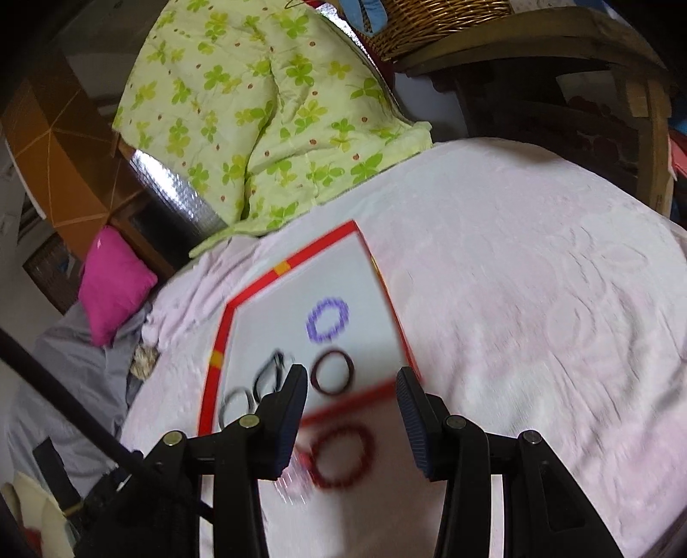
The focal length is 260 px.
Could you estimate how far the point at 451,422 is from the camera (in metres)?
0.075

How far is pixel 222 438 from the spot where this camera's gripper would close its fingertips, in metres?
0.075

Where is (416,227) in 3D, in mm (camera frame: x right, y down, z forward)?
(93, -102, 342)

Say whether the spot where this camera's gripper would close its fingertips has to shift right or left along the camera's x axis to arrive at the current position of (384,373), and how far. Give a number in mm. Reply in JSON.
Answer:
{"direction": "right", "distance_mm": 30}

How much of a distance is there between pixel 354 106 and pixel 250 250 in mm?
532

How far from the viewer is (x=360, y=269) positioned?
1.092 feet

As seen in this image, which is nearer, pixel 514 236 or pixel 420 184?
pixel 514 236

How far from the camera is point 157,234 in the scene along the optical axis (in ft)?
2.832

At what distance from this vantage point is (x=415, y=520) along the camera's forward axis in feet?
0.423

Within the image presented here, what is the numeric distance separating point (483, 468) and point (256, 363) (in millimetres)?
310

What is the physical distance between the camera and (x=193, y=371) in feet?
1.345

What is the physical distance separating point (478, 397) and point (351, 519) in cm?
13.5

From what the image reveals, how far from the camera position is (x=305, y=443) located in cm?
21.4

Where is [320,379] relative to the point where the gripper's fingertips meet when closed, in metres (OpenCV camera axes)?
(-0.028, 0.039, 0.122)

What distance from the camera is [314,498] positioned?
0.574 ft

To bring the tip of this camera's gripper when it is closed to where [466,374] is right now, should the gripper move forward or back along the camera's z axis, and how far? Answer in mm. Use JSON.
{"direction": "forward", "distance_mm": 57}

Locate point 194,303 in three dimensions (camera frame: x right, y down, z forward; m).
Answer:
(-0.382, 0.001, 0.579)

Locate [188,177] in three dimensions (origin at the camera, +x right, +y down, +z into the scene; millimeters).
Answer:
(-595, -468, 769)

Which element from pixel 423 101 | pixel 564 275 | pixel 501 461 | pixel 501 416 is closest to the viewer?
pixel 501 461

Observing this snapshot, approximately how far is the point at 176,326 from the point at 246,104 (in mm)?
705

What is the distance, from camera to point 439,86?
2.208ft

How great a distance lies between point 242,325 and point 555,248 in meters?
0.444

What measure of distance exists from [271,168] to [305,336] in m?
0.668

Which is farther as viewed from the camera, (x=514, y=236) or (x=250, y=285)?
(x=250, y=285)

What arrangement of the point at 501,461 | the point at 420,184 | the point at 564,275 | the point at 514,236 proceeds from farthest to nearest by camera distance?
the point at 420,184 > the point at 514,236 > the point at 564,275 > the point at 501,461

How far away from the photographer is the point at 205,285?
1.874 ft

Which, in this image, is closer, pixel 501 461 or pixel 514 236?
pixel 501 461
